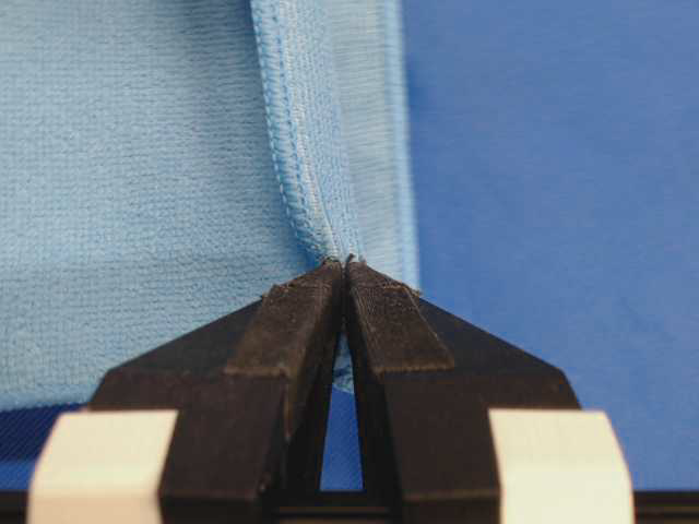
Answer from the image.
For this image, determine the depth of point (696,117). Answer: ~20.5 centimeters.
Point to the towel, then give the depth in centimetres. Answer: (143,164), 18.2 centimeters
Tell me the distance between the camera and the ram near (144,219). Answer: The camera can't see the ram from here.
